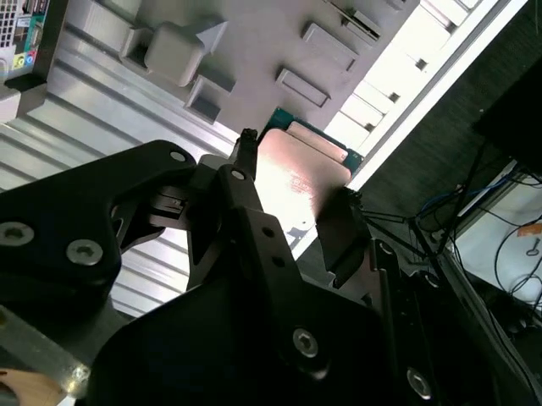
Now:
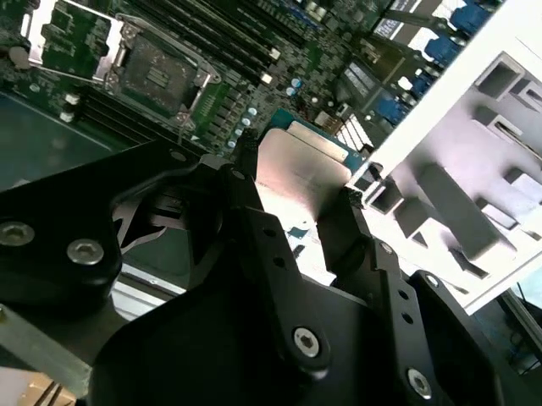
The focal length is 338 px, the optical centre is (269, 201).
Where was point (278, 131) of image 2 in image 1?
moved
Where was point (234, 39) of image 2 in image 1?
out of view
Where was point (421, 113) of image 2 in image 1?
out of view
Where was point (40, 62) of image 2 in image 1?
out of view
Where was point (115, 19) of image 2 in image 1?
out of view
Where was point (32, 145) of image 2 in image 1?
out of view
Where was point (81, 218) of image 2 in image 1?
on the gripper
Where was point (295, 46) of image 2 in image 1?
out of view
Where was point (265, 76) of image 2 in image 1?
out of view
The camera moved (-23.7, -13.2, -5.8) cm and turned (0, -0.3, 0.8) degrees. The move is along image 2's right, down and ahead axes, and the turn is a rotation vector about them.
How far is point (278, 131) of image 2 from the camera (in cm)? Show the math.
Same point in image 1: it moved, so can't triangulate
Depth by eye ≈ 13.5 cm
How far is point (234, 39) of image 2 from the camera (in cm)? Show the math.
Same point in image 1: out of view, so can't triangulate
Depth by eye ≈ 29.7 cm
